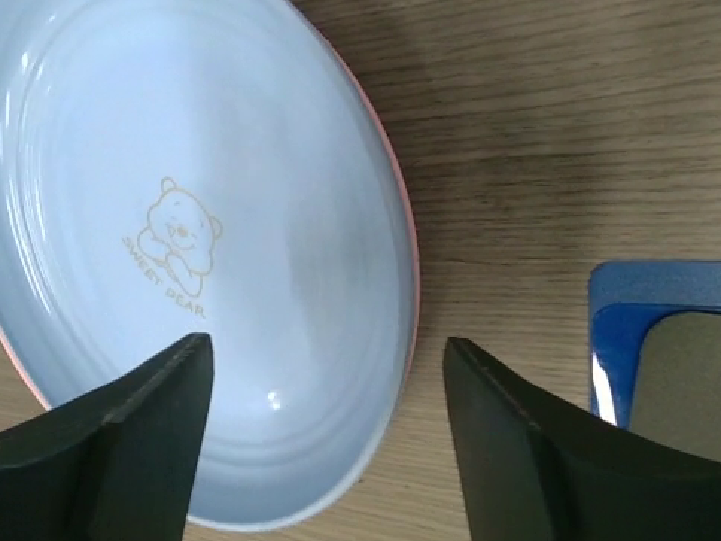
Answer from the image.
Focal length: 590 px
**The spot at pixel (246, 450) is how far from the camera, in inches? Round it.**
~8 in

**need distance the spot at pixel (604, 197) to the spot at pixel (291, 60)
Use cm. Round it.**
~9 cm

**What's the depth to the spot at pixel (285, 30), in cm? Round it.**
~15 cm

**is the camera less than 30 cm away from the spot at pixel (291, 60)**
yes

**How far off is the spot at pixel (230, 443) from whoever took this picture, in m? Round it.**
~0.22 m

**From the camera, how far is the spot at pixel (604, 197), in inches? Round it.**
~6 in

